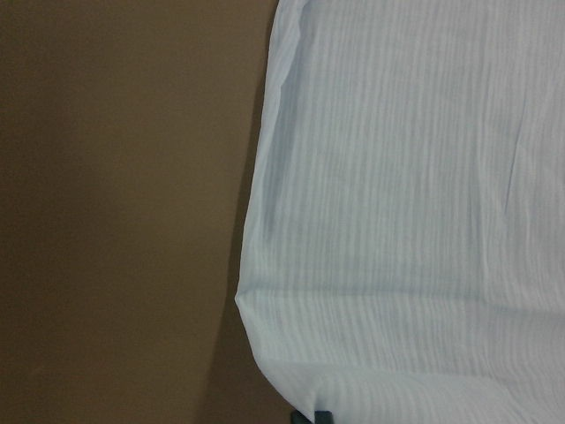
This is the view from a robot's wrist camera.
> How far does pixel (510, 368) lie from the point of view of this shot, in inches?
9.4 in
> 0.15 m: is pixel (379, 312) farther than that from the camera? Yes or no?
Yes
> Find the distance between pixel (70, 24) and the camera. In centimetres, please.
22.9 cm
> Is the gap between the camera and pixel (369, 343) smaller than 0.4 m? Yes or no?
Yes
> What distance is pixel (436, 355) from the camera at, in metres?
0.235 m
